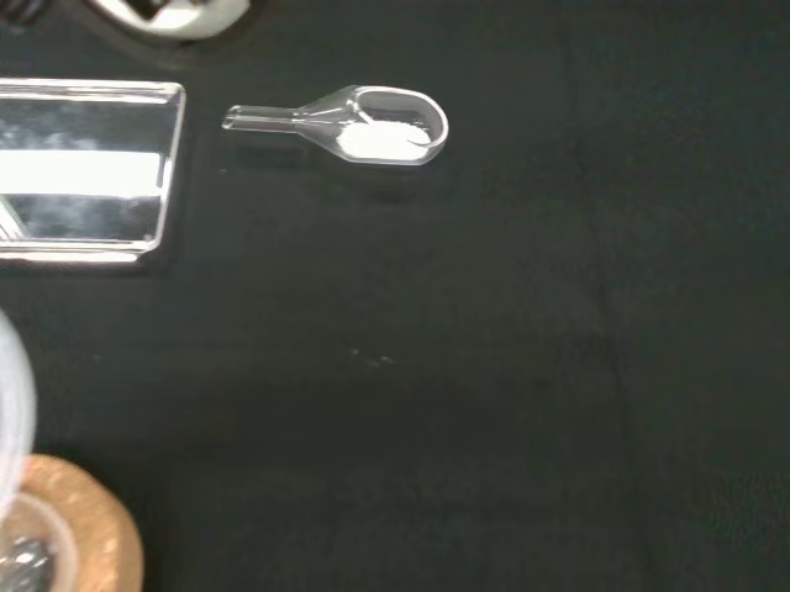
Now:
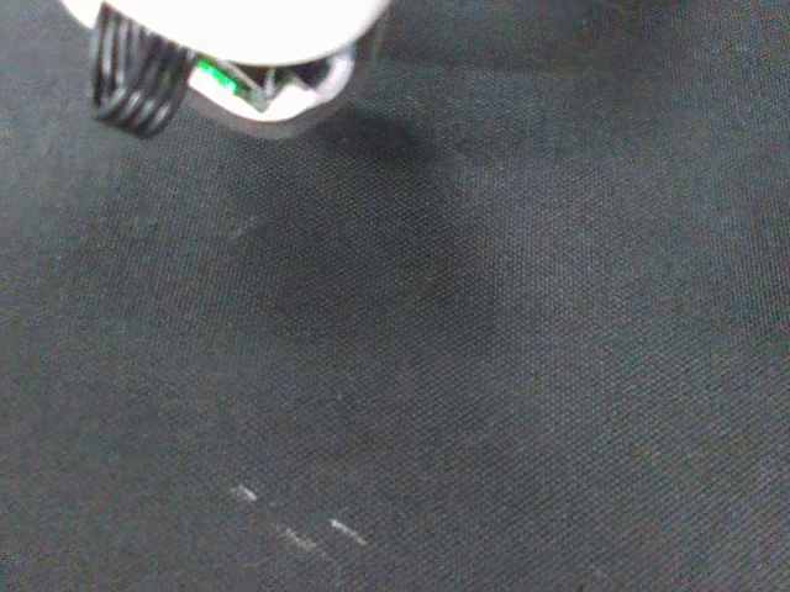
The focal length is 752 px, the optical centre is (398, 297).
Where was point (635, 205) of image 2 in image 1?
[480, 247]
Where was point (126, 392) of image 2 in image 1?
[309, 324]
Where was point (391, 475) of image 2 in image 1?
[401, 344]
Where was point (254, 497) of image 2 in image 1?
[357, 353]
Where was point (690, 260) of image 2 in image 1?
[500, 266]
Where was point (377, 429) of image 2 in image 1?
[395, 330]
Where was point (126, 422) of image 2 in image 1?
[311, 333]
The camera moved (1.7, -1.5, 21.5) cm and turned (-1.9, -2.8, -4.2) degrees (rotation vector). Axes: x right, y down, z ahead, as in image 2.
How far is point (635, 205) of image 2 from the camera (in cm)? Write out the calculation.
Match in image 1: (480, 247)
Lens distortion: small
With the camera's turn undone = (480, 247) rotated by (1.9, 2.8, 4.2) degrees = (522, 229)
Shift in x = 522 - 635 = -113 px
Pixels from centre = 522 - 398 = 124 px
Depth = (focal length * move right - pixels from centre * move ahead) / shift = (752 * 1.7 - 124 * 21.5) / (-113) = (1278.4 - 2666) / (-113) = -1387.6 / (-113) = 12.3 cm
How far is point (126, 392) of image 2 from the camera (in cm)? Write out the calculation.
Match in image 1: (309, 324)
Lens distortion: small
With the camera's turn undone = (309, 324) rotated by (1.9, 2.8, 4.2) degrees = (345, 294)
Shift in x = 345 - 126 = 219 px
Pixels from centre = 345 - 398 = -53 px
Depth = (focal length * move right - pixels from centre * move ahead) / shift = (752 * 1.7 - (-53) * 21.5) / 219 = (1278.4 - (-1139.5)) / 219 = 2417.9 / 219 = 11.0 cm
